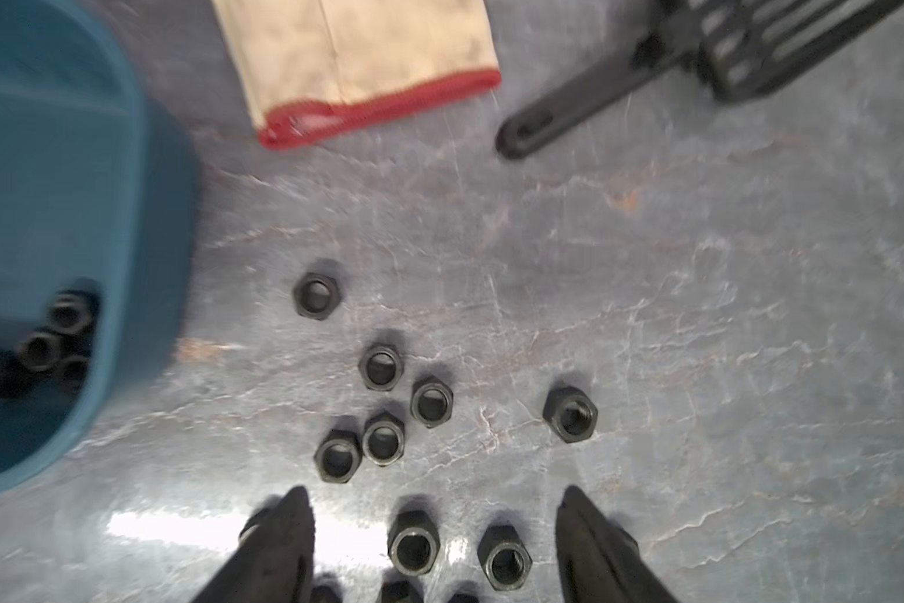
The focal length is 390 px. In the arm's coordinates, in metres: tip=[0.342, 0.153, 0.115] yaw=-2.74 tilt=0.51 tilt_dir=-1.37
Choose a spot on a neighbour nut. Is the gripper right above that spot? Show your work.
Neighbour nut: pixel (336, 455)
Going straight down, the gripper lands at: (407, 409)
Offset right in the image ≈ -0.034 m
Offset up in the image ≈ -0.022 m
Image right, in the arm's axes = (cos(yaw), sin(yaw)) = (cos(-2.74), sin(-2.74)) = (-0.920, -0.391)
Image up, in the arm's axes = (-sin(yaw), cos(yaw)) = (0.391, -0.920)
Move = offset right × image right + offset up × image up = -0.034 × (-0.920, -0.391) + (-0.022) × (0.391, -0.920) = (0.023, 0.034) m
Goal = tip + move = (0.342, 0.153) + (0.023, 0.034) = (0.365, 0.187) m
Length of the move = √(0.023² + 0.034²) = 0.041 m
Lined up (within 0.02 m)? 0.041 ≥ 0.02, so no
